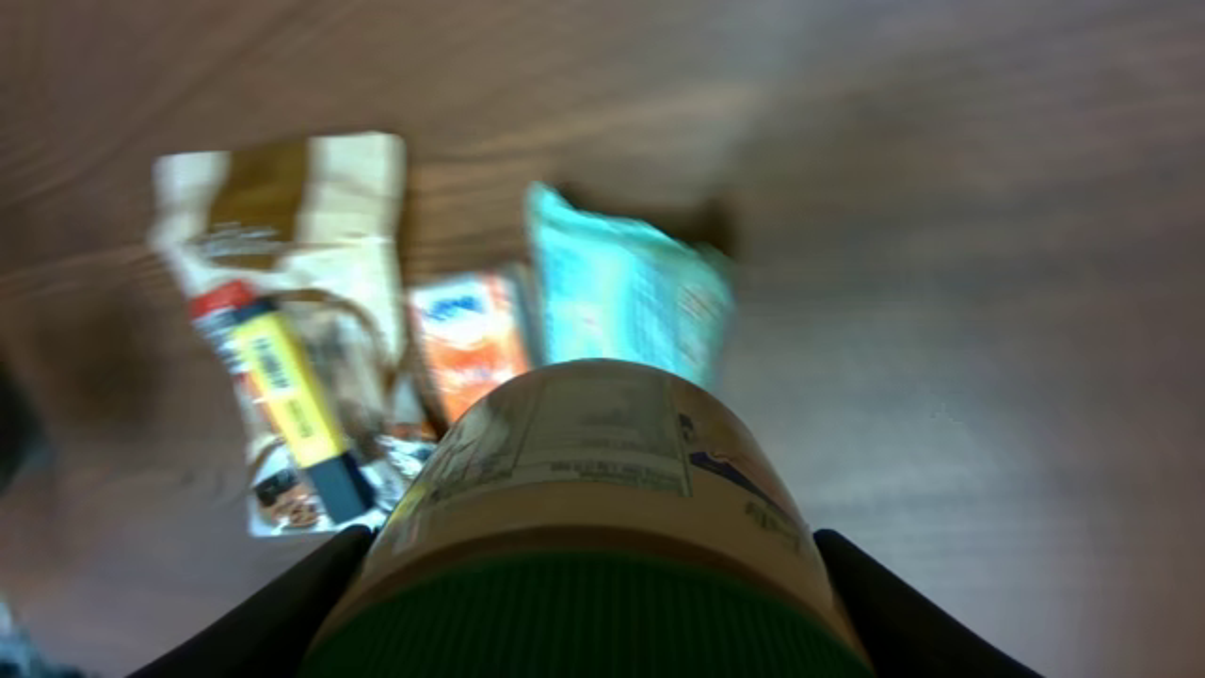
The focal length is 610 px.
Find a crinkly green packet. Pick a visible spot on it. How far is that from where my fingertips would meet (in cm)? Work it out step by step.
Where the fingertips would meet: at (595, 560), depth ~ 9.5 cm
Crinkly green packet: at (637, 290), depth ~ 22.0 cm
Forward = object depth - fingertip depth = 22.0 - 9.5 = 12.5 cm
Right of the fingertips ~ 1.5 cm
Down from the fingertips ~ -5.1 cm
Straight-line distance = sqrt(forward**2 + right**2 + down**2) = sqrt(12.5**2 + 1.5**2 + (-5.1)**2) = 13.6 cm
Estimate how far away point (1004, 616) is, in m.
0.250
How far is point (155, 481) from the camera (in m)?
0.451
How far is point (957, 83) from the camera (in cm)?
18.8
